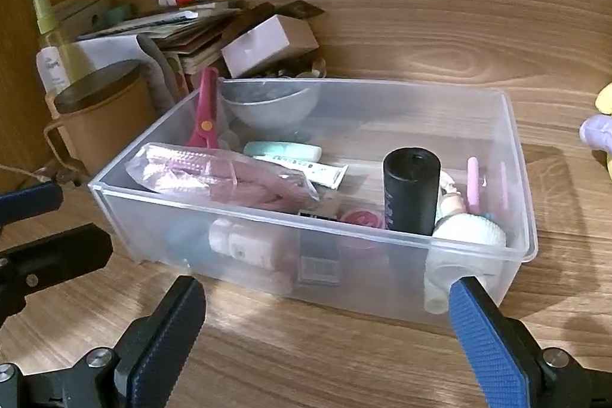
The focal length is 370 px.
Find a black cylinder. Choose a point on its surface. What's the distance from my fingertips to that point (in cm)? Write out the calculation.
Where the fingertips would meet: pixel (328, 289), depth ~ 12.9 cm
Black cylinder: pixel (409, 169), depth ~ 16.0 cm
Ahead = object depth - fingertip depth = 16.0 - 12.9 = 3.1 cm
Right of the fingertips ~ 3.6 cm
Down from the fingertips ~ -4.4 cm
Straight-line distance = sqrt(ahead**2 + right**2 + down**2) = sqrt(3.1**2 + 3.6**2 + (-4.4)**2) = 6.5 cm
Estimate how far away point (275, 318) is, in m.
0.210
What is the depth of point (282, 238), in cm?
17.6
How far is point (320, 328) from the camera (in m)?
0.202
